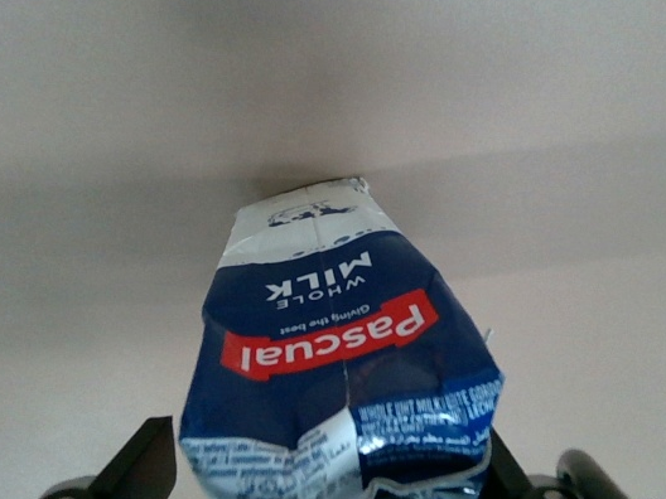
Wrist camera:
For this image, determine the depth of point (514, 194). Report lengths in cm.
about 27.1 centimetres
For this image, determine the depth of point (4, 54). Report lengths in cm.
about 24.1 centimetres
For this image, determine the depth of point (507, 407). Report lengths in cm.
about 35.8 centimetres
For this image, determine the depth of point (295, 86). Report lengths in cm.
about 24.5 centimetres
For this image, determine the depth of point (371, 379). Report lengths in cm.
about 11.5 centimetres
